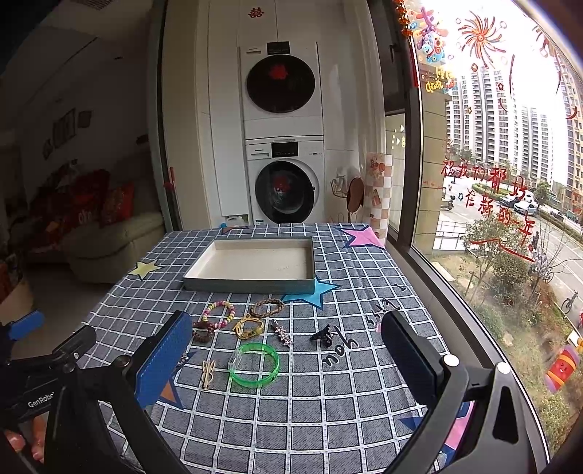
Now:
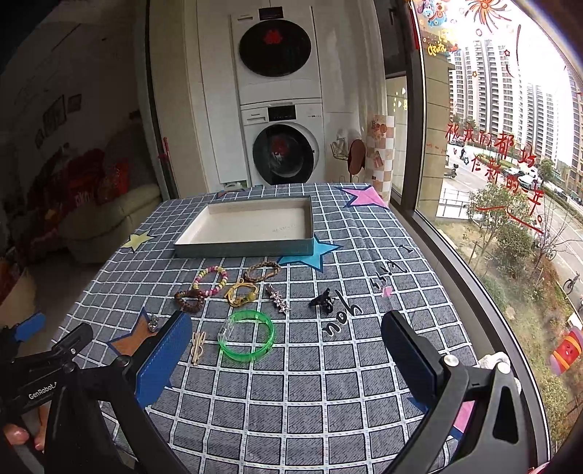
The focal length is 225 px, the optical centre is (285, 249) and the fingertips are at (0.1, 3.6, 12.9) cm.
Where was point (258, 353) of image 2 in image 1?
[264, 380]
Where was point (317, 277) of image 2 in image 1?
[317, 314]
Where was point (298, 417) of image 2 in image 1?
[301, 436]
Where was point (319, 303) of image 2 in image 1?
[320, 337]
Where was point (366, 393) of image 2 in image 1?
[361, 415]
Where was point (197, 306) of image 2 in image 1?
[207, 337]
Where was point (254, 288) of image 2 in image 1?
[260, 322]
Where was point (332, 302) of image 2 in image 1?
[331, 337]
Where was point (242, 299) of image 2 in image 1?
[249, 332]
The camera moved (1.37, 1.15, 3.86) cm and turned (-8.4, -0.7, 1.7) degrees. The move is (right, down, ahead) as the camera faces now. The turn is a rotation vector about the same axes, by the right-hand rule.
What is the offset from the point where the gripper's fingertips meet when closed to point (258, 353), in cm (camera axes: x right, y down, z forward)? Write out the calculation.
In image 1: (264, 380)
Lens distortion: too large to triangulate
Estimated depth ≈ 25.5 cm
Right of the camera ≈ -3.4 cm
Down from the camera ≈ 12.8 cm
From the fingertips = (right, down, depth) - fingertips = (-3.4, 12.8, 25.5) - (0.1, 3.6, 12.9) = (-3.5, 9.2, 12.6) cm
Between the fingers? no
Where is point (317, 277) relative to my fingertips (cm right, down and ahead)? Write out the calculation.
In image 1: (317, 314)
Lens distortion: small
With the camera's turn undone = (317, 314) rotated by (8.4, 0.7, -1.7) degrees = (320, 279)
Parallax in x = 320 - 317 = 3 px, too small to triangulate
Estimated depth ≈ 37.1 cm
Right of the camera ≈ 5.3 cm
Down from the camera ≈ 4.8 cm
From the fingertips = (right, down, depth) - fingertips = (5.3, 4.8, 37.1) - (0.1, 3.6, 12.9) = (5.2, 1.2, 24.2) cm
Between the fingers? no
